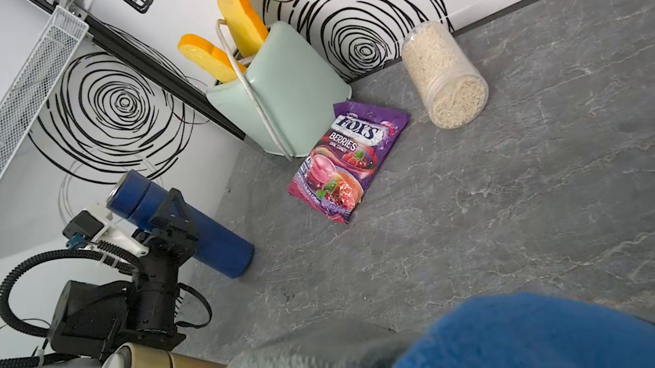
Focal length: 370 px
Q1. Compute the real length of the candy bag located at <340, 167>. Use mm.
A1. Roughly 160 mm.

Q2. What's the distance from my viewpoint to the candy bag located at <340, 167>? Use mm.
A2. Roughly 499 mm.

